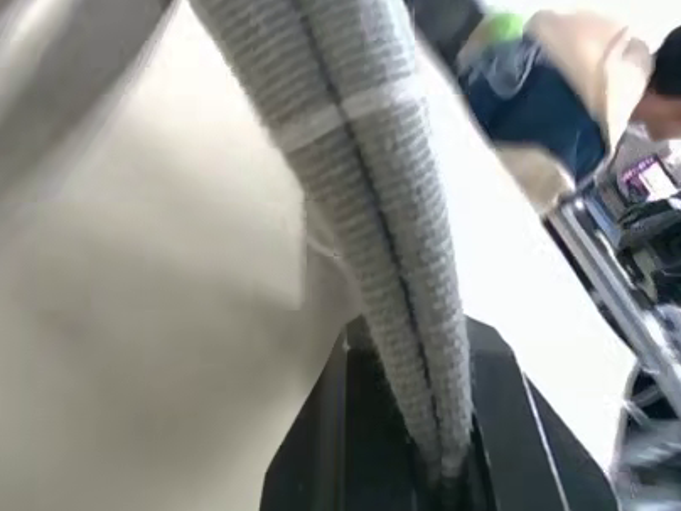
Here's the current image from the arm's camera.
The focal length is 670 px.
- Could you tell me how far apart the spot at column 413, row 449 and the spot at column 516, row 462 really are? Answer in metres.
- 0.010 metres
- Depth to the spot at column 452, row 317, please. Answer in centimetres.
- 6.0 centimetres
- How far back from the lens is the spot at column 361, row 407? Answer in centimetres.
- 6.4 centimetres
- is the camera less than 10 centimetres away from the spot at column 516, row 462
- yes
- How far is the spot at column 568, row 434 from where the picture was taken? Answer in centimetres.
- 6.5 centimetres
